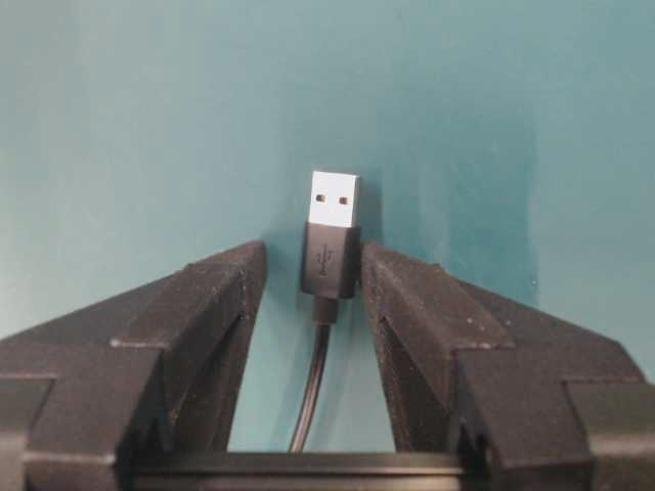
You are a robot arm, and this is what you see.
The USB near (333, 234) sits sixteen centimetres from the camera.
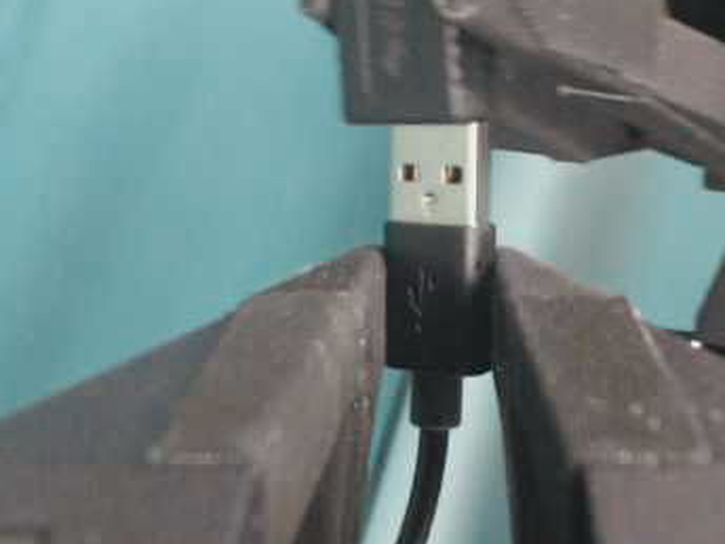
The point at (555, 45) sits eleven centimetres from the camera.
